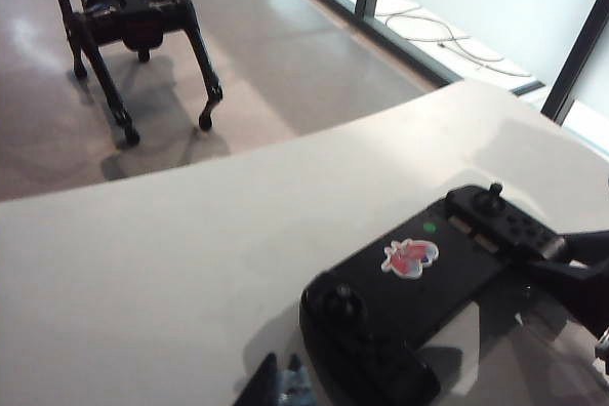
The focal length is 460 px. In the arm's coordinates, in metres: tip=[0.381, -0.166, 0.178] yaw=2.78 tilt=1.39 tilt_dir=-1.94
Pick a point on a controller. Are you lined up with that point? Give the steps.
Controller: at (372, 310)
Going straight down, the gripper lands: below the picture
Gap right in the picture ≈ 0.049 m
Gap up in the picture ≈ 0.142 m
Picture right, in the arm's axes = (cos(yaw), sin(yaw)) = (cos(2.78), sin(2.78)) = (-0.935, 0.354)
Picture up, in the arm's axes = (-sin(yaw), cos(yaw)) = (-0.354, -0.935)
Move = gap right × picture right + gap up × picture up = 0.049 × (-0.935, 0.354) + 0.142 × (-0.354, -0.935) = (-0.096, -0.115) m
New position = tip + move = (0.381, -0.166) + (-0.096, -0.115) = (0.285, -0.281) m
Length of the move = √((-0.096)² + (-0.115)²) = 0.150 m
Lined up (within 0.02 m)? 0.150 ≥ 0.02, so no
